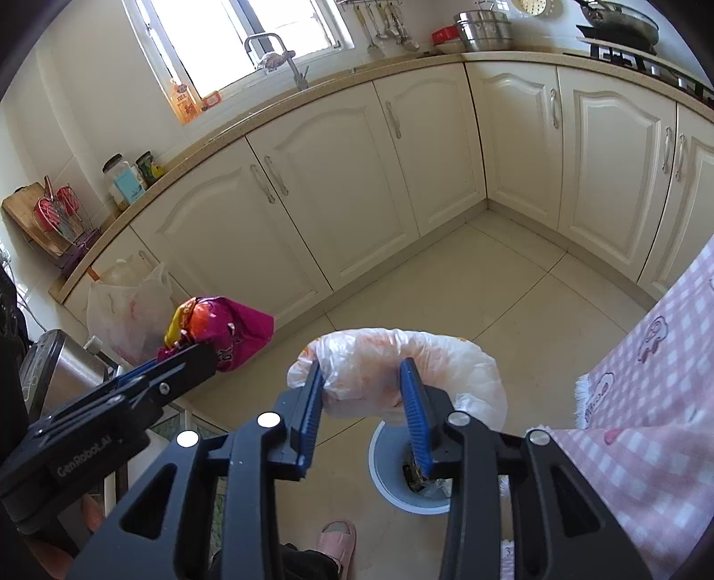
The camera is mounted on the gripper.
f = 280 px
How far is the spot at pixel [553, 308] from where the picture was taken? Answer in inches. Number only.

31

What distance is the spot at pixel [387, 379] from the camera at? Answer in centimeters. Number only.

12

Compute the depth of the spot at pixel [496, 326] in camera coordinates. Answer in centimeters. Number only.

83

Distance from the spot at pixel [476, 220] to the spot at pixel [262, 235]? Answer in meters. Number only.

0.95

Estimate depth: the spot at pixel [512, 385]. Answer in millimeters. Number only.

686

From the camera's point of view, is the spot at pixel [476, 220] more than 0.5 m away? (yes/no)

Yes.

